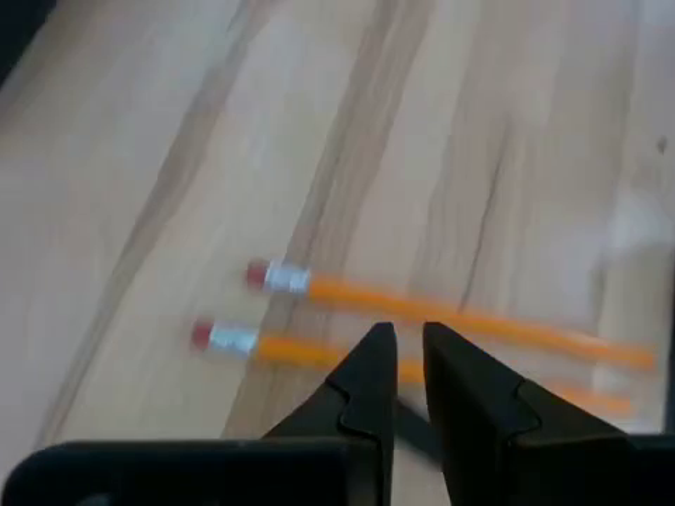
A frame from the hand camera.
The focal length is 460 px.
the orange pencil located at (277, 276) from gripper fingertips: 6 centimetres
